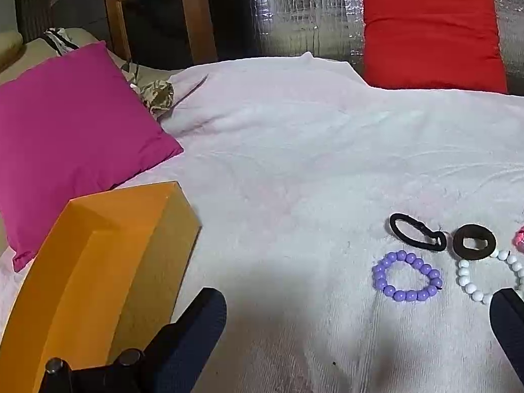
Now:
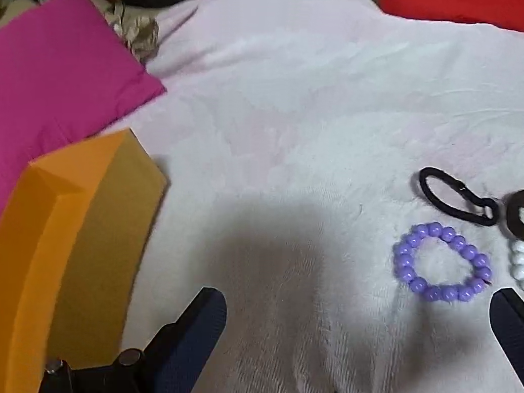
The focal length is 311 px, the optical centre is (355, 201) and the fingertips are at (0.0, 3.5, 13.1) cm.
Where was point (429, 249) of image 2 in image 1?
[398, 268]
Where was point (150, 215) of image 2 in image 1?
[189, 251]
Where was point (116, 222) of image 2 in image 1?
[166, 256]
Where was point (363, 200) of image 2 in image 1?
[350, 238]
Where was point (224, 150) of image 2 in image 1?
[242, 203]
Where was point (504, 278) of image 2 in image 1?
[452, 285]
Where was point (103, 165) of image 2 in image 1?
[158, 207]
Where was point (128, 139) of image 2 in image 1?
[176, 189]
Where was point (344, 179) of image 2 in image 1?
[336, 224]
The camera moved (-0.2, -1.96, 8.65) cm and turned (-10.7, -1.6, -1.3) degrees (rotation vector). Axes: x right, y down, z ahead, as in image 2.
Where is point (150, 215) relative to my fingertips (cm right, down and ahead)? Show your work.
Same point in image 1: (189, 251)
Lens distortion: too large to triangulate
Estimated depth ≈ 20.5 cm
Right of the camera ≈ -16.0 cm
Down from the camera ≈ 1.1 cm
From the fingertips = (right, down, depth) − fingertips = (-16.0, 1.1, 20.5) − (0.0, 3.5, 13.1) = (-16.0, -2.4, 7.4) cm
Between the fingers? no
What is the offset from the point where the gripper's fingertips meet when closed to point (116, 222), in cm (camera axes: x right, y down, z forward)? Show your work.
Same point in image 1: (166, 256)
Lens distortion: too large to triangulate
Estimated depth ≈ 16.4 cm
Right of the camera ≈ -16.2 cm
Down from the camera ≈ 1.4 cm
From the fingertips = (right, down, depth) − fingertips = (-16.2, 1.4, 16.4) − (0.0, 3.5, 13.1) = (-16.2, -2.1, 3.3) cm
Between the fingers? no
